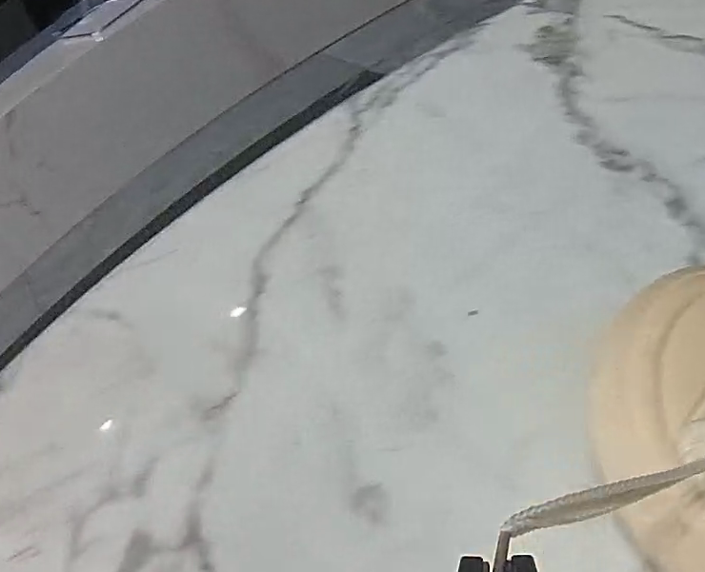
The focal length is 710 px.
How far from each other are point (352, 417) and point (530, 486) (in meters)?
0.093

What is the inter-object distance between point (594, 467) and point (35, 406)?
1.133 feet

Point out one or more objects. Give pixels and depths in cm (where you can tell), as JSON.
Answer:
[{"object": "white marble table", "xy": [309, 303], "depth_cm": 39.0}, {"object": "white lace", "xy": [609, 500]}]

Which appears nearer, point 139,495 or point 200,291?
point 139,495

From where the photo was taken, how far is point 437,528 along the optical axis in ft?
0.892

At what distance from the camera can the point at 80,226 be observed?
57.17 inches

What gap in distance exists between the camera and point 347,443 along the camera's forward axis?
1.043ft

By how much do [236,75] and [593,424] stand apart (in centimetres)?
141.7

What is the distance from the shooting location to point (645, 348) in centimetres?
22.4

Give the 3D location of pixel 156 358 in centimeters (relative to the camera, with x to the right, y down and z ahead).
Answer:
(-11.6, 3.9, 40.8)

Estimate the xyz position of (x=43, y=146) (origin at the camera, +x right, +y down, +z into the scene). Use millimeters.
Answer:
(-634, -299, 1335)

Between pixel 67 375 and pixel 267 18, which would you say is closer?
pixel 67 375

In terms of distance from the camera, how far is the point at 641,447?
0.211 metres

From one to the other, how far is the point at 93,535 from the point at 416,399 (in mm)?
183

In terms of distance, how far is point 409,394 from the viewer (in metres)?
0.324

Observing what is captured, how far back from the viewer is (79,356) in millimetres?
442

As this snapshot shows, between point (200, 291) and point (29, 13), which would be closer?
point (200, 291)

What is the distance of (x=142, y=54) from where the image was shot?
1372 mm
